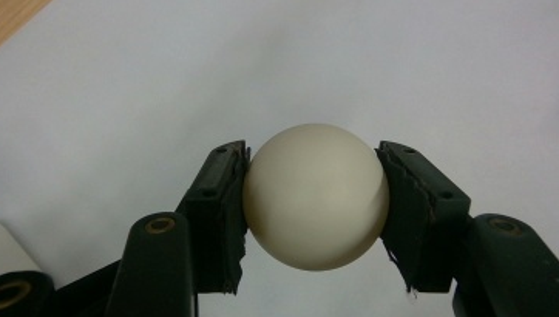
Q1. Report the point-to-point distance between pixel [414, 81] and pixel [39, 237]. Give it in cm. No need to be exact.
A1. approximately 30 cm

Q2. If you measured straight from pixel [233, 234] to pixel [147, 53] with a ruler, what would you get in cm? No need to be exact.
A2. approximately 22 cm

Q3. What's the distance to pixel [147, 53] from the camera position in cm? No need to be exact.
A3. approximately 26 cm

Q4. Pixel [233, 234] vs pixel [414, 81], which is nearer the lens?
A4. pixel [233, 234]

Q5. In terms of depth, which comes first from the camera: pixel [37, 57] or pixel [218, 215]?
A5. pixel [218, 215]

